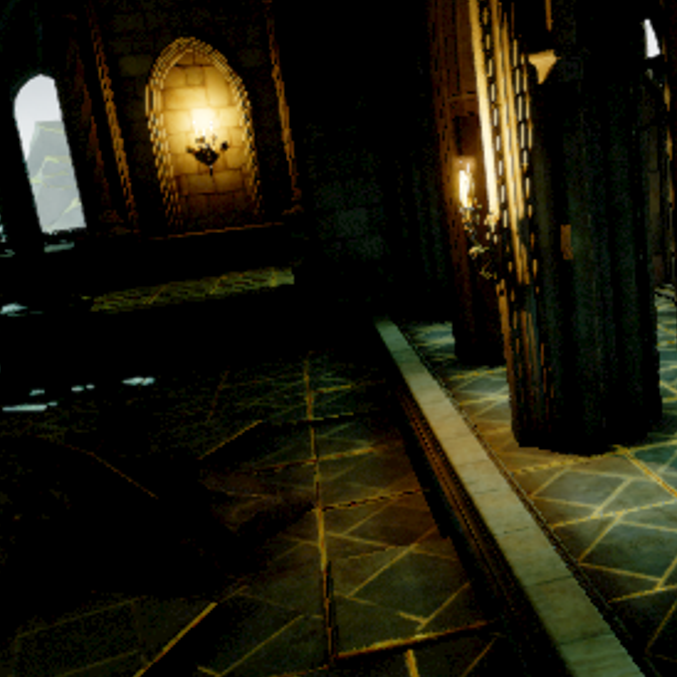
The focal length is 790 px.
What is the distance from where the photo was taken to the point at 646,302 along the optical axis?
610cm

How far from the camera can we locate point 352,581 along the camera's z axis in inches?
198

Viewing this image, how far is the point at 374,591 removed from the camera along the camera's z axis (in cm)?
487

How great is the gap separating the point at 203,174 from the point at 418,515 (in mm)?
13163

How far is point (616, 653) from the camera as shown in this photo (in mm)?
3324

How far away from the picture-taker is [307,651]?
14.7 ft

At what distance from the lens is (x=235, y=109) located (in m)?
17.6

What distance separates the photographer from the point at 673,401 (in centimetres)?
675

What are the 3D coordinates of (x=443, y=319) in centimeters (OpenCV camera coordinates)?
(162, -27, 1174)

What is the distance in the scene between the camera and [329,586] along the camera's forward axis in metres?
5.07

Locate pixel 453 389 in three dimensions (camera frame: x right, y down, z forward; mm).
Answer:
(1244, 540, 8230)

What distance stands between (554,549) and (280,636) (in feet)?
5.49

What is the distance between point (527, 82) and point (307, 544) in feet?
12.2

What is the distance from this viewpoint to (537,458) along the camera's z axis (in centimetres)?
601

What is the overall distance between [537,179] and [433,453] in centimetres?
232

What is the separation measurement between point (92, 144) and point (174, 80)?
2.17 metres

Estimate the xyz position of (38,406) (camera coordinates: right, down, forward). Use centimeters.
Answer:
(-397, 94, 1152)
